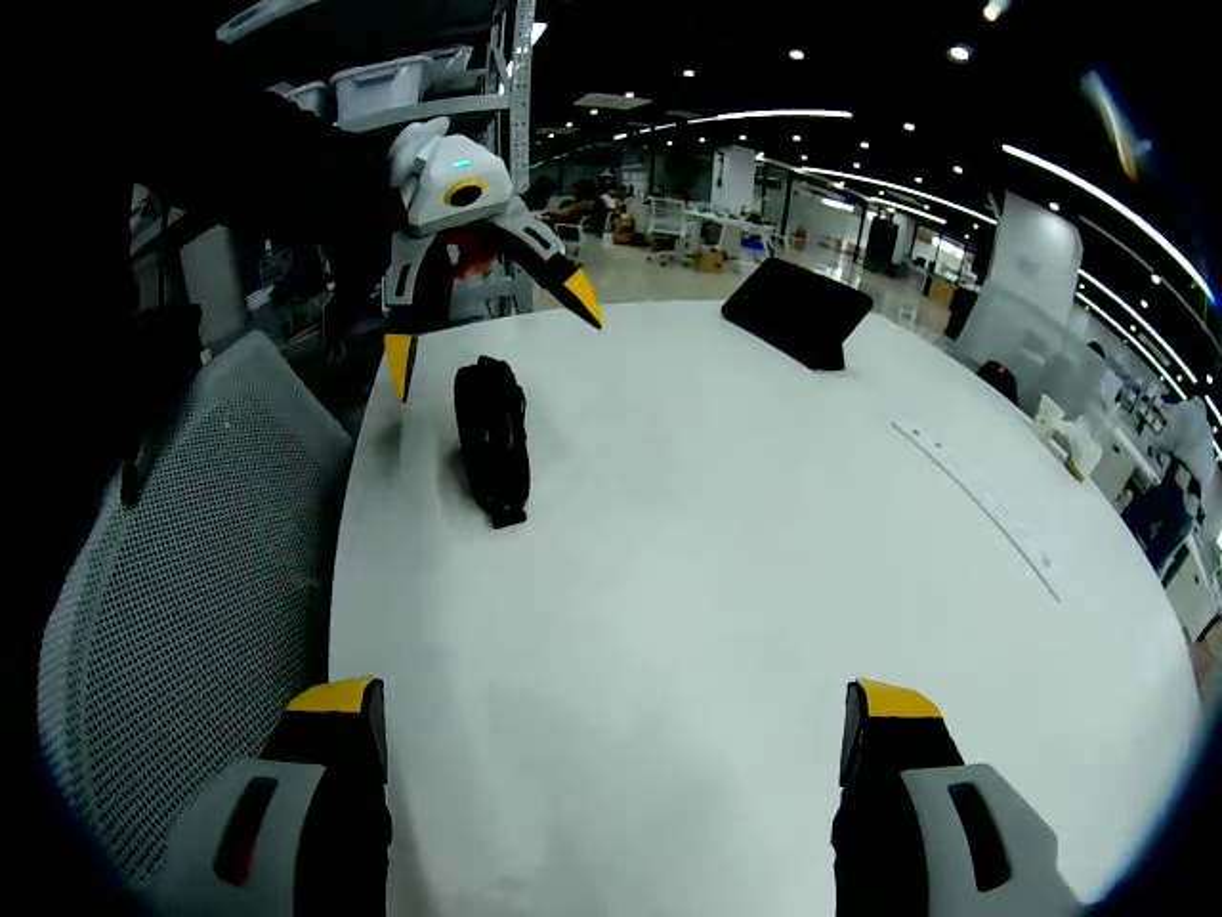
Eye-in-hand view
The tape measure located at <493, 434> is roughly 46 millimetres across.
